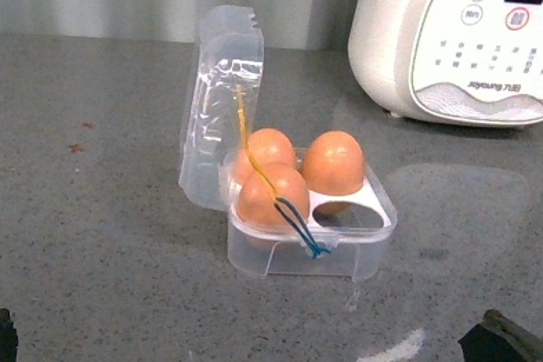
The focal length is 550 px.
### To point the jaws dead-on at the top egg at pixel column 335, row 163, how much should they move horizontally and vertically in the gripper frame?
Right 82 mm; down 76 mm

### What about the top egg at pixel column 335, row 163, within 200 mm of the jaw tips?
No

